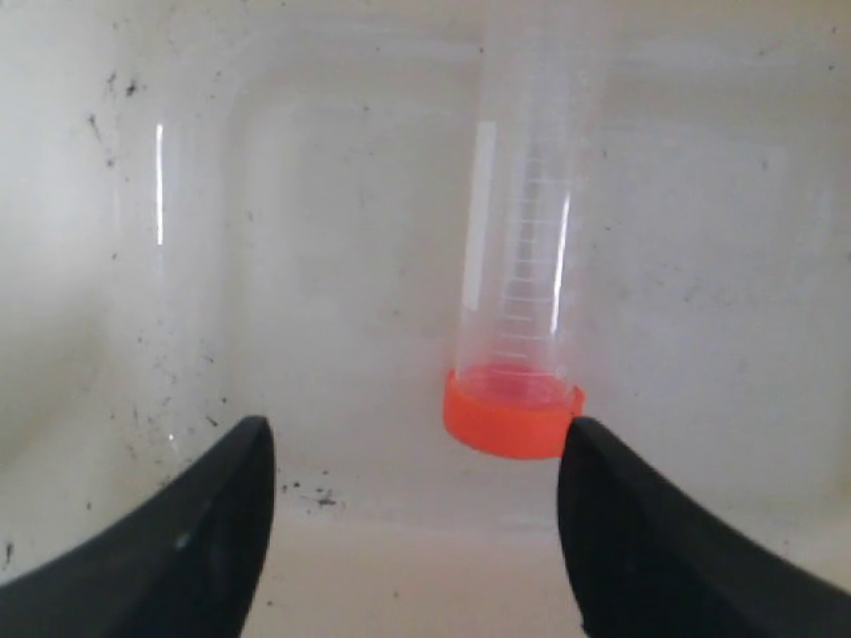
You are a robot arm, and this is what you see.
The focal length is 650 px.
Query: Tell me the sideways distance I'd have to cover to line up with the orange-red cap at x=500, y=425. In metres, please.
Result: 0.02 metres to the right to line up with the orange-red cap at x=500, y=425.
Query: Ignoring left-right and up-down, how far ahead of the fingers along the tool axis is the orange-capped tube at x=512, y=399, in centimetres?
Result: 5 centimetres along the approach axis.
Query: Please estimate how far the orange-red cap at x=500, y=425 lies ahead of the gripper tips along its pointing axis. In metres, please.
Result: Still 0.04 metres.
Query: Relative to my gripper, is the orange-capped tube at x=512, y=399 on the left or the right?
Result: Right, as far as I can tell.
